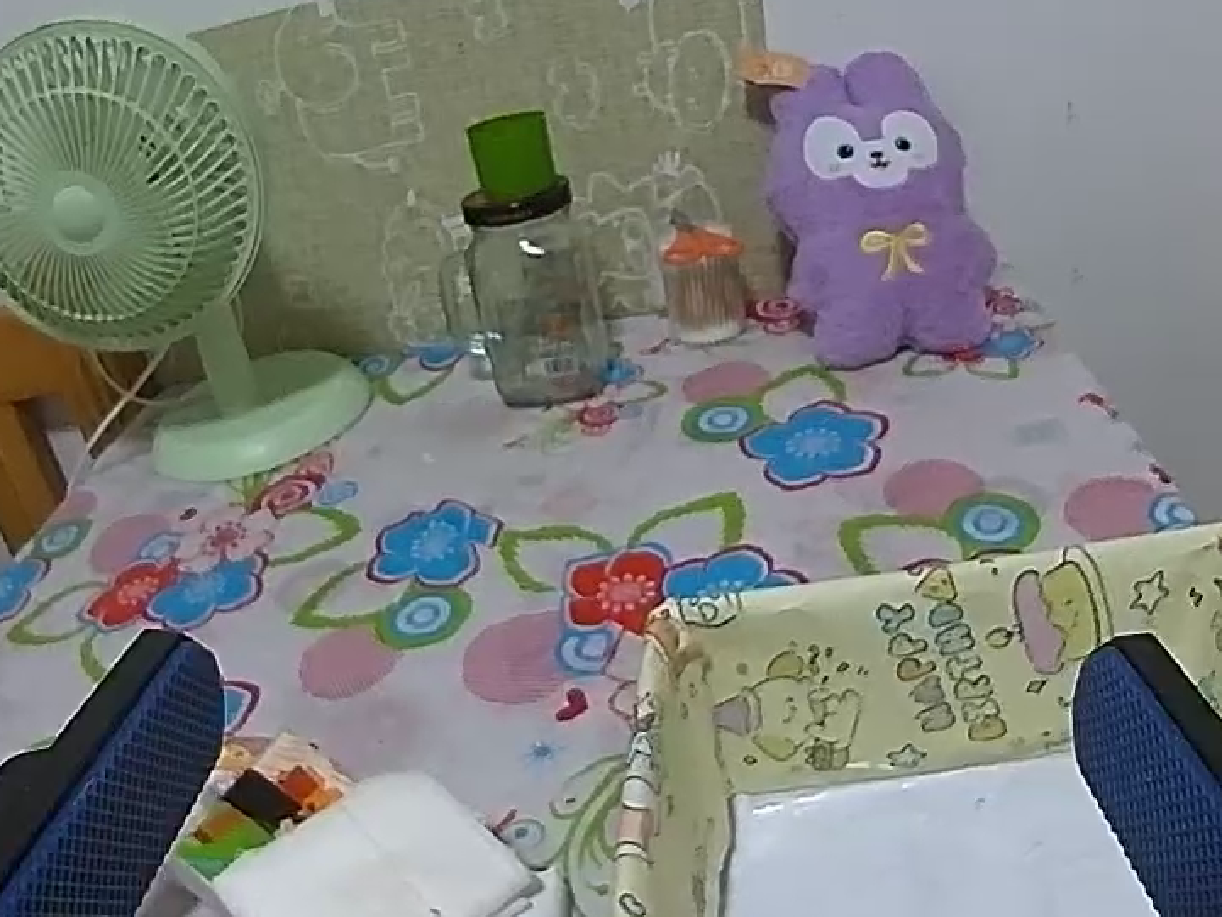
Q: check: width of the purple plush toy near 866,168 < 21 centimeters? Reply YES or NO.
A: YES
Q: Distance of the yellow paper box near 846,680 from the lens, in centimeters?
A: 31.7 centimeters from the camera.
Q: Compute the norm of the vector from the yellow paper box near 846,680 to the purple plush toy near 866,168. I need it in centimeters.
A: They're about 41.6 centimeters apart.
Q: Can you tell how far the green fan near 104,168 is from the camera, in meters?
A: Estimated at 0.538 meters.
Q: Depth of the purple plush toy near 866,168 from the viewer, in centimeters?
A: About 66.1 centimeters.
